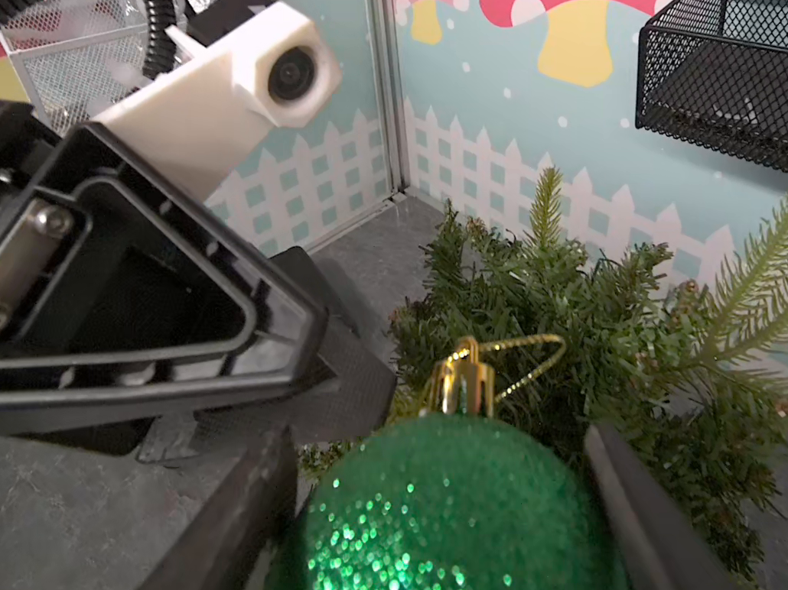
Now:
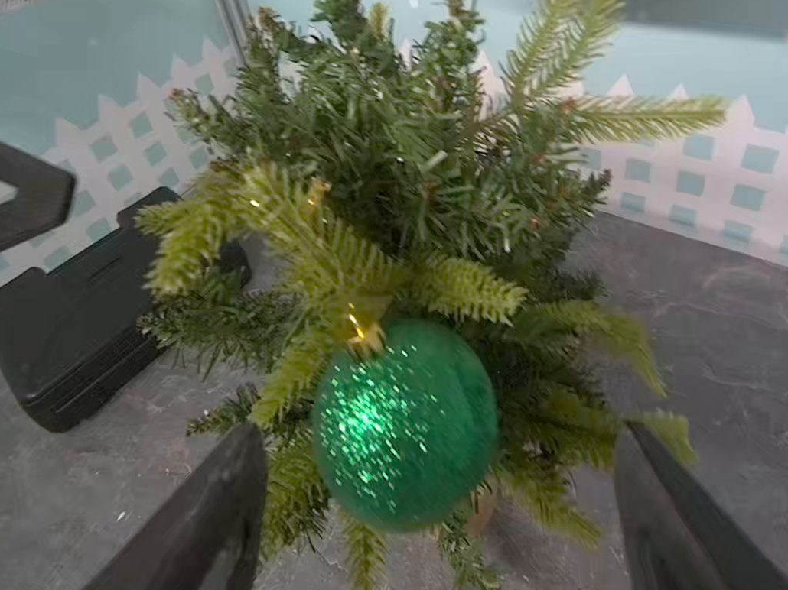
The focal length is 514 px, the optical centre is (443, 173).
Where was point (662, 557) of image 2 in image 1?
on the gripper
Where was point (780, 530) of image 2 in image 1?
out of view
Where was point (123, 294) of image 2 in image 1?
hidden
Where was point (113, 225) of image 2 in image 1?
hidden
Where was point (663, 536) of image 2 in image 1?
on the gripper
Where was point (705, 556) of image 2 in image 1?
on the gripper
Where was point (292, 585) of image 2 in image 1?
out of view
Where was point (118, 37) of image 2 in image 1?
hidden
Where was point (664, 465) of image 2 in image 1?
on the gripper
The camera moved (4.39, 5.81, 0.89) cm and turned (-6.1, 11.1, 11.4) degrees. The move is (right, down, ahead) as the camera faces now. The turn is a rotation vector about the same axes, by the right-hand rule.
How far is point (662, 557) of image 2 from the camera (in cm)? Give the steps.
Match in image 1: it moves with the camera, so can't triangulate
Depth ~ 7.8 cm
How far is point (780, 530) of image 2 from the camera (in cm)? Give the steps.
Match in image 1: out of view, so can't triangulate
Depth ~ 38.1 cm
